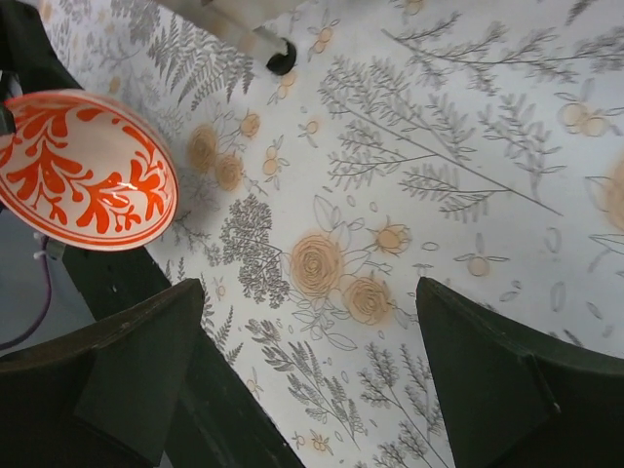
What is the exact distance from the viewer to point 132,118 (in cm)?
21.9

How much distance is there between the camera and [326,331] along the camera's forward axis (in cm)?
23.6

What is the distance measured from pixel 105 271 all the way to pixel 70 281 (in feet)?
0.303

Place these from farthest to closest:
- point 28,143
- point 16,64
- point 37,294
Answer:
point 37,294 → point 16,64 → point 28,143

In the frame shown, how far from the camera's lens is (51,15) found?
0.517 metres

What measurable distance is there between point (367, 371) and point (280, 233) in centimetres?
10.4

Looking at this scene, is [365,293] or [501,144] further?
[365,293]

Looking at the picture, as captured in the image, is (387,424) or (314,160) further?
(314,160)

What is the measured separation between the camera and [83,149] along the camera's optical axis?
0.259 m

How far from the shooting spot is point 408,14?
20.9 centimetres

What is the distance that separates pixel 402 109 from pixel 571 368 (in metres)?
0.173

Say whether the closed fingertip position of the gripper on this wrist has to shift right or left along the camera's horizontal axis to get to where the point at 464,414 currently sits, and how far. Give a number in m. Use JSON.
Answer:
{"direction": "right", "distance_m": 0.043}

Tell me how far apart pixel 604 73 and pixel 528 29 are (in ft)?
0.128

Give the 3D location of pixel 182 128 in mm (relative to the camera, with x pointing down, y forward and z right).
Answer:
(-95, 330, -112)

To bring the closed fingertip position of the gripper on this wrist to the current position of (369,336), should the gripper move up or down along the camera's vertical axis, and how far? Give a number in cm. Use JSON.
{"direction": "down", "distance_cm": 3.7}

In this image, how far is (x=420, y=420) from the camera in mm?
200

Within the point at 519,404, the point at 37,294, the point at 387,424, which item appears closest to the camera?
the point at 519,404

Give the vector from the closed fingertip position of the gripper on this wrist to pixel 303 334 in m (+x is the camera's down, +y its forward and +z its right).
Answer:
(0.043, 0.097, -0.004)

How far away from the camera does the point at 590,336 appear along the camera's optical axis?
0.158 metres

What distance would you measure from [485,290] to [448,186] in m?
0.054

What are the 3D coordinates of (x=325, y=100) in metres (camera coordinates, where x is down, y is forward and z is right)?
(-0.087, 0.241, 0.008)

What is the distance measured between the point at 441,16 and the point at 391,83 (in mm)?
40

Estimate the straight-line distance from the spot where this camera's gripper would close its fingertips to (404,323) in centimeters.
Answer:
8.1

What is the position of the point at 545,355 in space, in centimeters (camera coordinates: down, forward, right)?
(2.3, 7.5, 4.6)

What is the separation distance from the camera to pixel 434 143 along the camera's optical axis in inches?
7.83

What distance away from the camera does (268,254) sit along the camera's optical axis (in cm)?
26.6

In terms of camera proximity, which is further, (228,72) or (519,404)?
(228,72)
